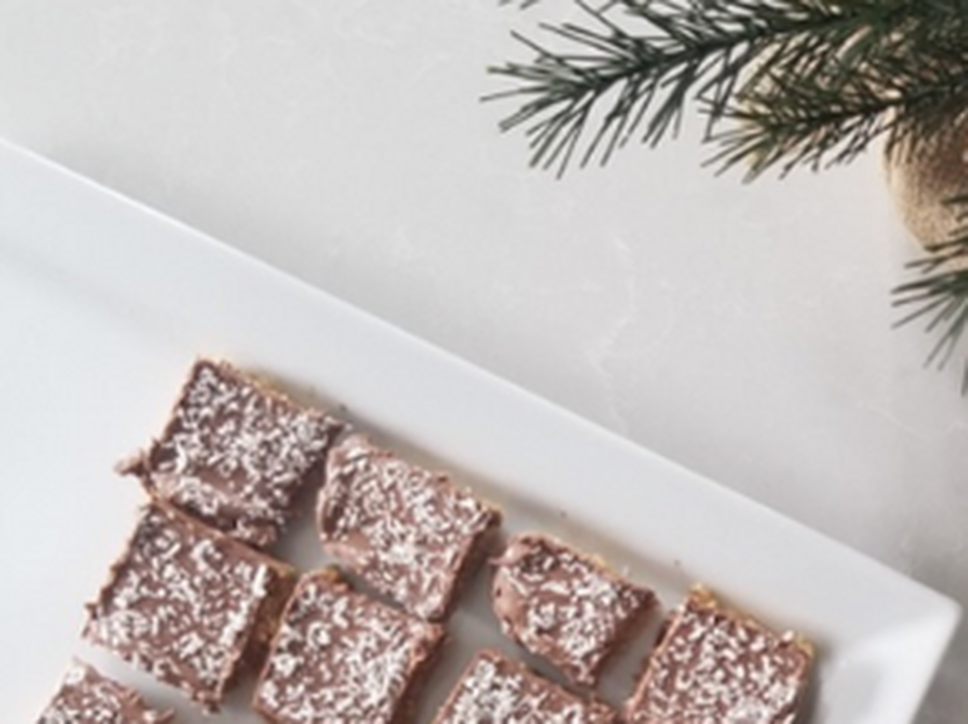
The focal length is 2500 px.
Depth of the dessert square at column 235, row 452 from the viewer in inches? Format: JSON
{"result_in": 22.1}
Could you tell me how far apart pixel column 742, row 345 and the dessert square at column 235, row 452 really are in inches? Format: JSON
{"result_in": 4.6}
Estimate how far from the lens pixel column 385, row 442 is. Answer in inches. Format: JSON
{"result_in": 22.4}
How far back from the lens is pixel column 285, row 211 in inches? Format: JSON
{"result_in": 23.1}
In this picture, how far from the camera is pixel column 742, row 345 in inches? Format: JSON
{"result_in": 22.7}
